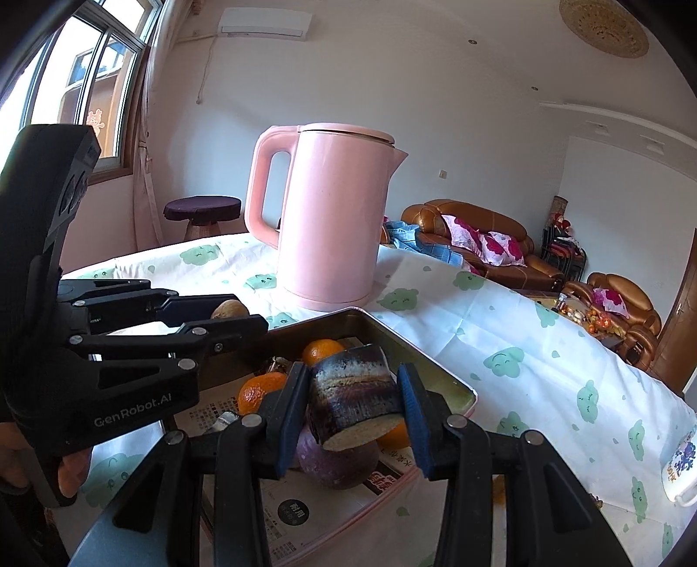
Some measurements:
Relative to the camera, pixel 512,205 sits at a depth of 3033 mm.
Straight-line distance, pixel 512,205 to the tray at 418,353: 3794 mm.
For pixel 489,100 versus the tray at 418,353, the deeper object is pixel 489,100.
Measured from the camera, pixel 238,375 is 206 mm away.
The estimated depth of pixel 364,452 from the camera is 133 mm.
